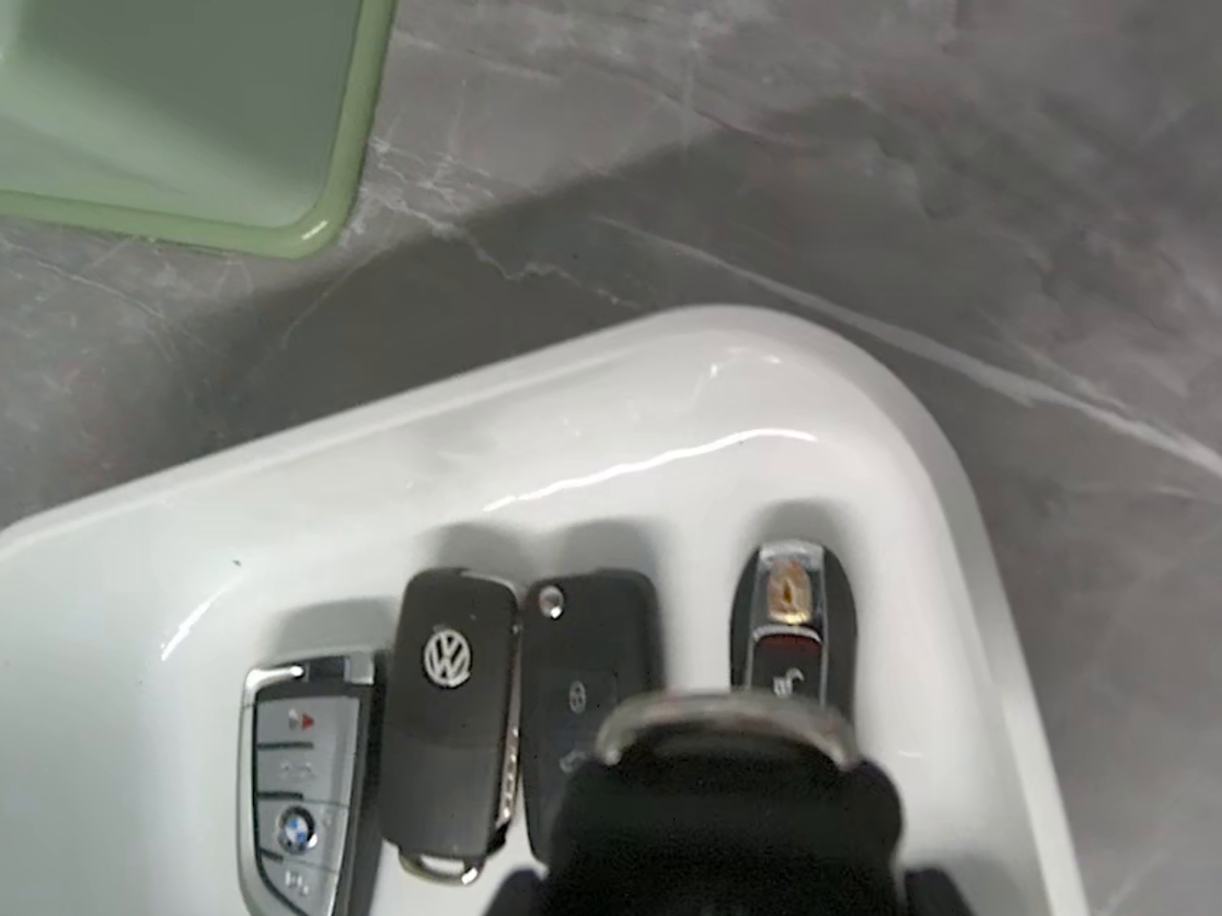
- What's the minimum gripper opening that fits around the black car key at (450, 704)? [millimeters] Leave out the unit.
= 33
